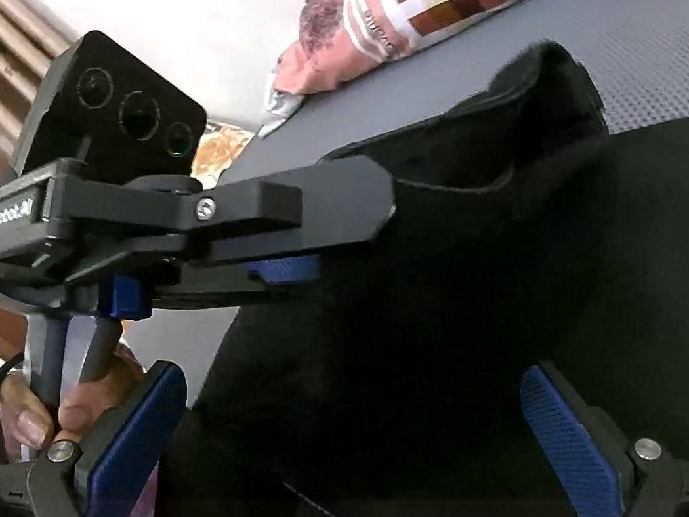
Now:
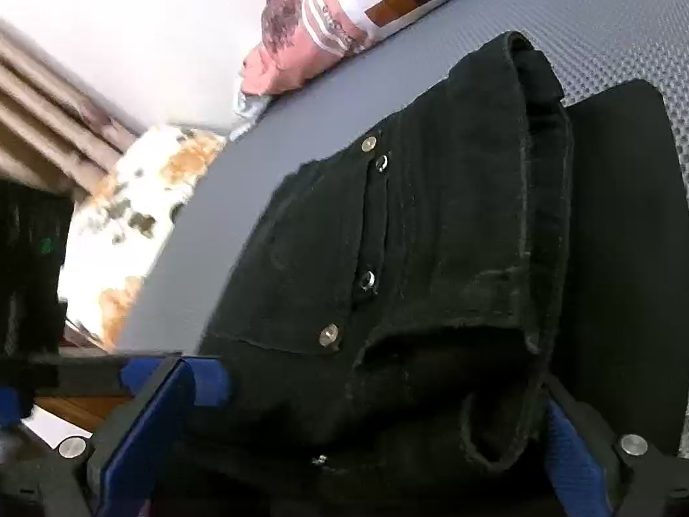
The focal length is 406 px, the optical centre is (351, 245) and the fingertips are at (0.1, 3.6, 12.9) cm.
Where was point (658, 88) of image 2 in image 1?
out of view
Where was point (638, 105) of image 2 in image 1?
[685, 139]
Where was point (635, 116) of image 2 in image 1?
[681, 149]
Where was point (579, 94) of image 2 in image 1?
[627, 124]
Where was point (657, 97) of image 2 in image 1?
out of view
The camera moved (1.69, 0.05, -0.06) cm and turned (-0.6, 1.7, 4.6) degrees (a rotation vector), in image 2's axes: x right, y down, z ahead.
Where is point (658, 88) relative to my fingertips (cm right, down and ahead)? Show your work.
In image 1: out of view, so can't triangulate
Estimated depth ≈ 14.1 cm
Right of the camera ≈ 14.6 cm
Down from the camera ≈ -7.5 cm
Offset = (right, down, depth) − fingertips = (14.6, -7.5, 14.1) − (0.1, 3.6, 12.9) = (14.5, -11.1, 1.2) cm
Would closing now pinch that exact spot? no
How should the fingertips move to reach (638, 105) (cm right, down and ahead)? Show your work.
In image 1: (685, 139)
Lens distortion: too large to triangulate
Estimated depth ≈ 13.4 cm
Right of the camera ≈ 12.3 cm
Down from the camera ≈ -6.0 cm
Offset = (right, down, depth) − fingertips = (12.3, -6.0, 13.4) − (0.1, 3.6, 12.9) = (12.2, -9.6, 0.5) cm
Would closing now pinch that exact spot? no
